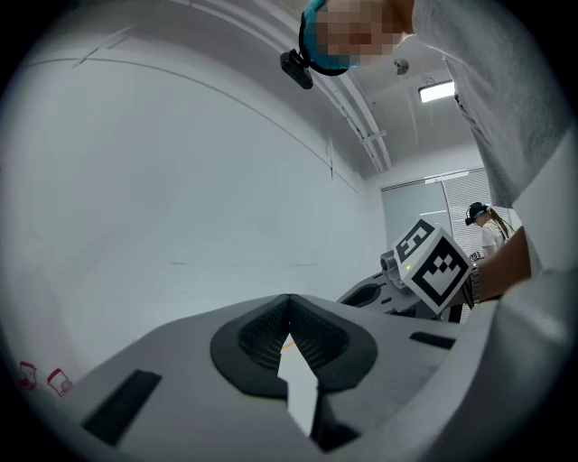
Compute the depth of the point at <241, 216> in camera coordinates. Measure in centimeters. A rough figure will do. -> 66 cm, roughly.
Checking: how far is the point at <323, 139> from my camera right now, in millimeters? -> The camera is 1275 mm from the point at <323, 139>.
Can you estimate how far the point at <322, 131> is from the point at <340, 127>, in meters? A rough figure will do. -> ~0.63 m
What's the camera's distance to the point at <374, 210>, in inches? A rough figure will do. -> About 79 in.
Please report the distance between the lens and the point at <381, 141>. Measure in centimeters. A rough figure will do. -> 142 cm or so.
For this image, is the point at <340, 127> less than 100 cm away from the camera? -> No.
